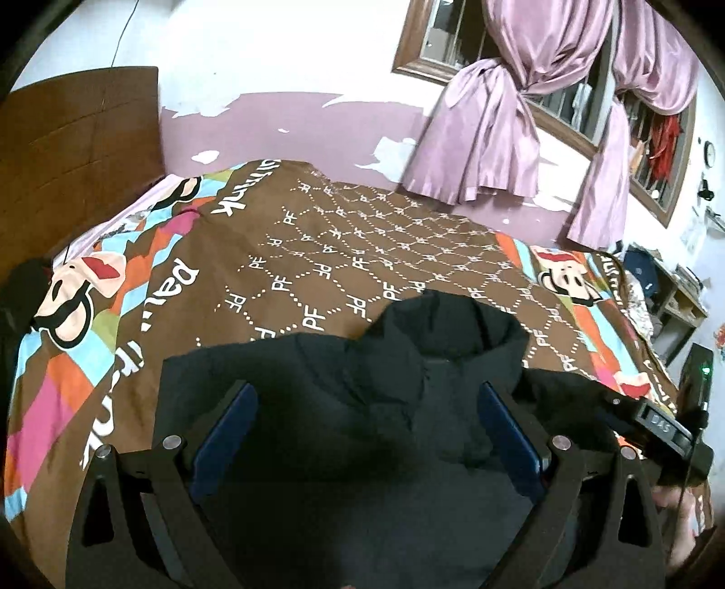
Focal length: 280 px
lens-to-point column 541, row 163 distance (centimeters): 78.2
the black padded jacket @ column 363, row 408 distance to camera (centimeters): 21.1
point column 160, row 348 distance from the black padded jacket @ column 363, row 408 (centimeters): 24.2
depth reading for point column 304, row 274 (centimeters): 37.3
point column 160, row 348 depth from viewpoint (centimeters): 25.2
